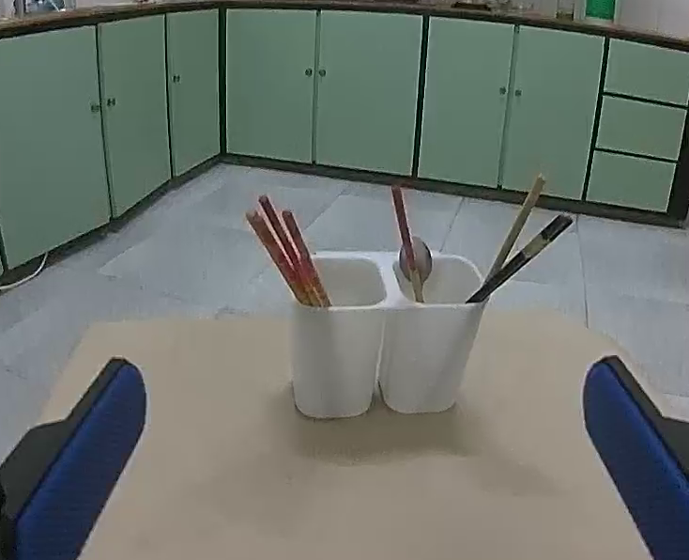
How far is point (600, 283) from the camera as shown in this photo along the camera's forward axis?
1738 millimetres

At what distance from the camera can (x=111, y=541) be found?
34.5cm

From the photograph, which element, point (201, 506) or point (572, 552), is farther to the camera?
point (201, 506)

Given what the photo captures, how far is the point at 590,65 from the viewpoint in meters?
1.960

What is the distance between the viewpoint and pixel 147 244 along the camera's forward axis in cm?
188.1

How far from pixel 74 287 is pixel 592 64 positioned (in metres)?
1.988

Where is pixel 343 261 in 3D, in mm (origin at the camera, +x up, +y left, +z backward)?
(15, 1, -465)

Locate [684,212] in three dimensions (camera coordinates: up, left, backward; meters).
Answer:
(0.246, -1.414, -2.092)

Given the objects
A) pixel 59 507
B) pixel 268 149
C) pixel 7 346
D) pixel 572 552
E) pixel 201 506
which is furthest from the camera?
pixel 268 149

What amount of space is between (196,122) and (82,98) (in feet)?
2.474

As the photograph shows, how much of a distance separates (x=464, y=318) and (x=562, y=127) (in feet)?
6.426

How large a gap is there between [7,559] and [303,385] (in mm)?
390

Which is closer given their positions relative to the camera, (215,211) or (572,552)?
(572,552)

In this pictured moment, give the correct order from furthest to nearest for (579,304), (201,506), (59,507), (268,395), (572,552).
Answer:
(579,304) > (268,395) > (201,506) > (572,552) > (59,507)

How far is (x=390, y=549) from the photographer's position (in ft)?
1.179

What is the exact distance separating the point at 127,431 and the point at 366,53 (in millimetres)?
2333

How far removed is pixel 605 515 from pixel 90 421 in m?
0.392

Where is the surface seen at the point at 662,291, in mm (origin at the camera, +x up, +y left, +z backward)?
(-62, -1035, -1687)

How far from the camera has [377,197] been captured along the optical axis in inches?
91.68

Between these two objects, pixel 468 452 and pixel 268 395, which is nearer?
pixel 468 452

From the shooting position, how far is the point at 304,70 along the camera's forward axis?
2.357 m

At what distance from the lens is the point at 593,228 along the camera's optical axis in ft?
6.940

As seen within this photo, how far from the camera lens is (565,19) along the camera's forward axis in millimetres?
1948
